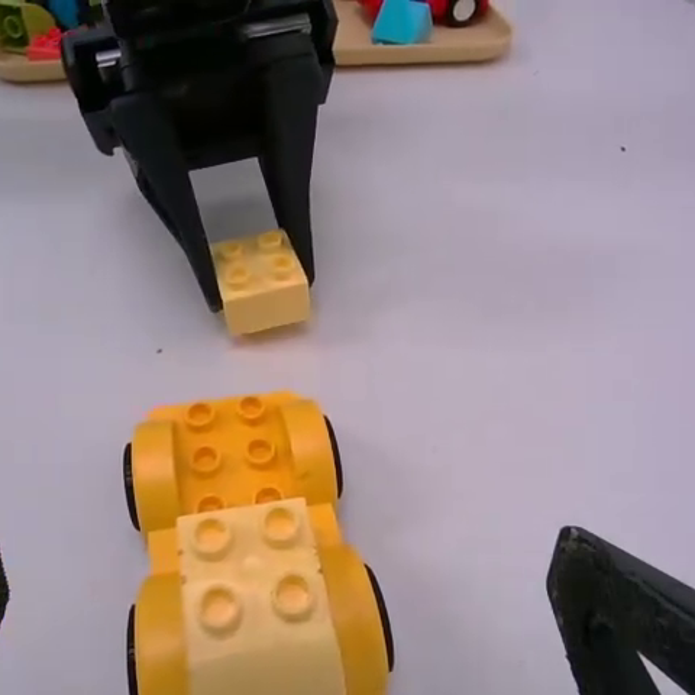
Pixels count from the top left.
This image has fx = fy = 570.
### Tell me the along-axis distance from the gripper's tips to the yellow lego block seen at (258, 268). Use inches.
Something like 5.4 in.

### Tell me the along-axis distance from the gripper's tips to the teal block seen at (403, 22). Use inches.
Something like 14.8 in.

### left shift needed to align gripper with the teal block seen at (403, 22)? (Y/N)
N

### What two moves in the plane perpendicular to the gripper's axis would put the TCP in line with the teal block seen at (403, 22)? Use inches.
The gripper should go 3.5 in right and 4.3 in up.

